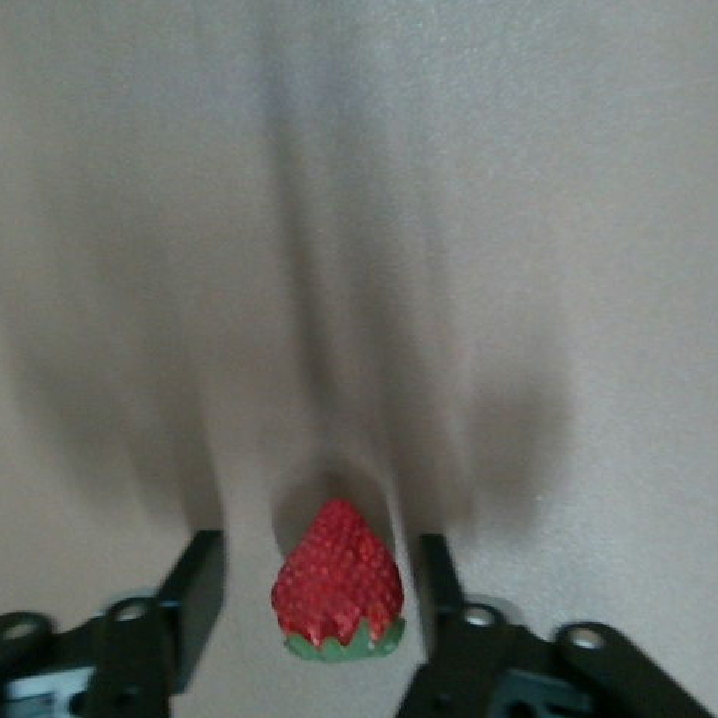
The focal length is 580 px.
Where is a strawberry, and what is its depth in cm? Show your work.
Location: (338, 585)
Edge pixels: (338, 498), (338, 660)
Span in pixels = 660 − 498 = 162 px
Actual span ≈ 3.6 cm
Distance from the camera = focal length × actual span ÷ span in pixels = 580 × 3.6 ÷ 162 = 12.9 cm
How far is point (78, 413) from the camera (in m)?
0.153
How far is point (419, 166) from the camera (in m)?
0.134
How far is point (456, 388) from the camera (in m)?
0.142
